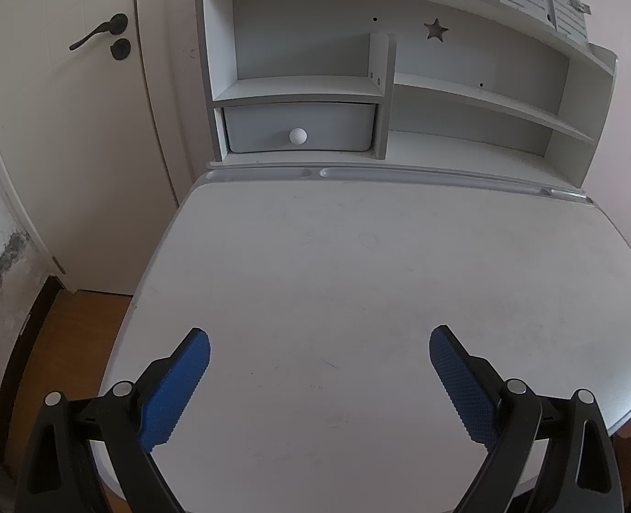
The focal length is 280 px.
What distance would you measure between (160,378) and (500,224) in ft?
1.267

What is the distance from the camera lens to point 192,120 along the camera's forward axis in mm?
525

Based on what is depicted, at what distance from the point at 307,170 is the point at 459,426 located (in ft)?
1.176

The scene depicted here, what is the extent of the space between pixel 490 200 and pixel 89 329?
1.468 metres

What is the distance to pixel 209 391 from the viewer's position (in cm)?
17.7

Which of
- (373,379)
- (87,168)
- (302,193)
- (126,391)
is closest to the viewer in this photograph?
(126,391)

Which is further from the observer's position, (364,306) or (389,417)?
(364,306)

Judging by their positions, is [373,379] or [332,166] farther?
[332,166]

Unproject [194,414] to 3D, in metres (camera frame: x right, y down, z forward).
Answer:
(-0.086, 0.112, 0.165)

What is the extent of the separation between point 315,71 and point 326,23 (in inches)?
3.91

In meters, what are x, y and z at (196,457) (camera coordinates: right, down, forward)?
(-0.080, 0.136, 0.142)

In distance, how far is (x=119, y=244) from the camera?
2.581ft

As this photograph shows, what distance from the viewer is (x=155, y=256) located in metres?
0.271

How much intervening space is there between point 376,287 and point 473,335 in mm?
98

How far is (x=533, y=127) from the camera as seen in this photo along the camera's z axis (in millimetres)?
467

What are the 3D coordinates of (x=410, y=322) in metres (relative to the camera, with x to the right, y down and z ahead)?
(0.079, 0.055, 0.220)

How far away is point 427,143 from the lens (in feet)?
1.569

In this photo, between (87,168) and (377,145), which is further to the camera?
(87,168)

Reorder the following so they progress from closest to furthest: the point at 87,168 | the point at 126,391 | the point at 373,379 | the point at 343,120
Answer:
the point at 126,391 → the point at 373,379 → the point at 343,120 → the point at 87,168

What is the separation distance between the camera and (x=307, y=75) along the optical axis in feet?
1.450

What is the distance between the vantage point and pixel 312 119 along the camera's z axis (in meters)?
0.389

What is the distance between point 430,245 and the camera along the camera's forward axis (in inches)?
11.16

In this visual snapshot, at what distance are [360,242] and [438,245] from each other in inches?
3.42
